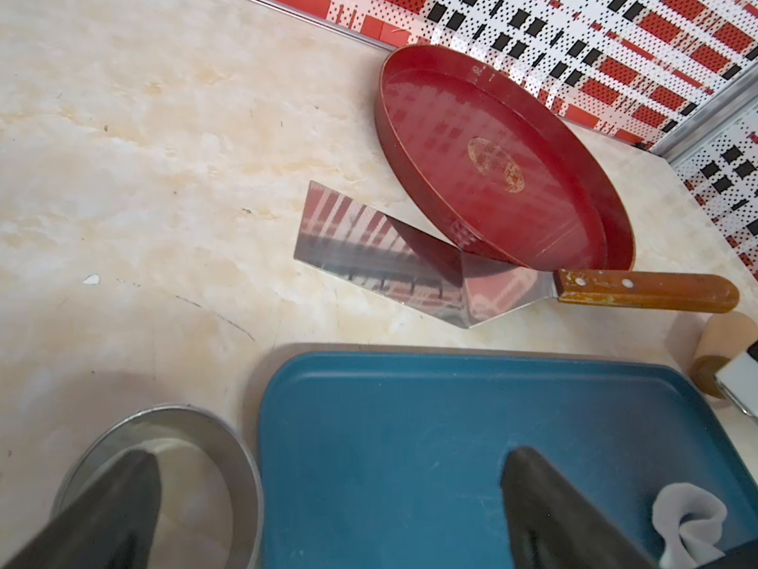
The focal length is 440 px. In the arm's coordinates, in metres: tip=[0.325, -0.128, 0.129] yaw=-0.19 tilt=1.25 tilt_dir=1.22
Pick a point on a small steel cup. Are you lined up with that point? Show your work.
Small steel cup: pixel (239, 510)
Going straight down, the gripper lands at: (206, 557)
Offset right in the image ~ 0.009 m
Offset up in the image ~ 0.014 m
Image right, in the arm's axes = (cos(yaw), sin(yaw)) = (cos(-0.19), sin(-0.19)) = (0.982, -0.189)
Image up, in the arm's axes = (-sin(yaw), cos(yaw)) = (0.189, 0.982)
Move = offset right * image right + offset up * image up = 0.009 * (0.982, -0.189) + 0.014 * (0.189, 0.982) = (0.011, 0.012) m
Target = tip + move = (0.325, -0.128) + (0.011, 0.012) = (0.336, -0.116) m
Distance to move = sqrt(0.011**2 + 0.012**2) = 0.016 m
Lined up (within 0.02 m)? 0.016 < 0.02, so yes
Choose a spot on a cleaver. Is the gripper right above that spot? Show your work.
Cleaver: pixel (385, 253)
Going straight down, the gripper lands at: (206, 557)
Offset right in the image ~ 0.096 m
Offset up in the image ~ 0.171 m
Image right, in the arm's axes = (cos(yaw), sin(yaw)) = (cos(-0.19), sin(-0.19)) = (0.982, -0.189)
Image up, in the arm's axes = (-sin(yaw), cos(yaw)) = (0.189, 0.982)
Move = offset right * image right + offset up * image up = 0.096 * (0.982, -0.189) + 0.171 * (0.189, 0.982) = (0.127, 0.150) m
Target = tip + move = (0.325, -0.128) + (0.127, 0.150) = (0.452, 0.022) m
Distance to move = sqrt(0.127**2 + 0.150**2) = 0.197 m
Lined up (within 0.02 m)? 0.197 >= 0.02, so no
